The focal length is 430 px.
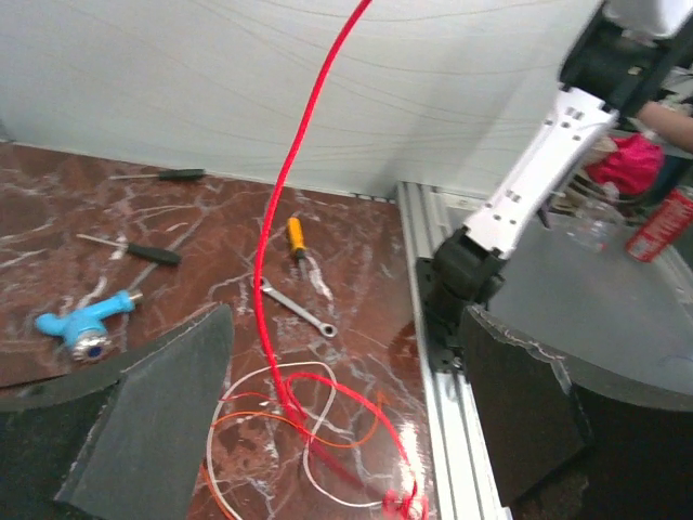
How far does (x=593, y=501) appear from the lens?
7.2 cm

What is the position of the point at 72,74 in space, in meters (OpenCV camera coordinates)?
(-0.442, -0.300, 0.671)

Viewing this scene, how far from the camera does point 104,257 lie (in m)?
0.568

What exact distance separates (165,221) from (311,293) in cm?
25.0

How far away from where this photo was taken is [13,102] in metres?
0.706

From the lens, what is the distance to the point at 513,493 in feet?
0.333

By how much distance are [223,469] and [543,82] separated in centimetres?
70.8

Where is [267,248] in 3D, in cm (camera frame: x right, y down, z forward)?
(-12.0, -1.9, 63.9)

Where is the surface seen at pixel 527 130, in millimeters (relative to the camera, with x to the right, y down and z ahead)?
(314, -228, 735)

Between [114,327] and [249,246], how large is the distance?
0.212 meters

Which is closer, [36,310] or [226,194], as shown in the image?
[36,310]

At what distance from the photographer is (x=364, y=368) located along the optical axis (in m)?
0.531

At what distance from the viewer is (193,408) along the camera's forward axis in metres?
0.117

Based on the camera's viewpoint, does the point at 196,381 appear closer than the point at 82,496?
No

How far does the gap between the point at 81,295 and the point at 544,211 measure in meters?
0.776

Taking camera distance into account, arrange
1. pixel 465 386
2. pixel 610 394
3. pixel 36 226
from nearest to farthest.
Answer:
pixel 610 394, pixel 465 386, pixel 36 226

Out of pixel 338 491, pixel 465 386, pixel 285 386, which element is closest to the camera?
pixel 338 491

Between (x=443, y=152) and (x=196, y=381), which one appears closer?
(x=196, y=381)

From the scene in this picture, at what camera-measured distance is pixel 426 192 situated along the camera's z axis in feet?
2.676

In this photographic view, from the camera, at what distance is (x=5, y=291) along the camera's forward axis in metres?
0.506

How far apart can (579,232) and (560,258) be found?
0.086 metres

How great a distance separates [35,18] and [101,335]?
0.501 metres

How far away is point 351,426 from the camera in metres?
0.476
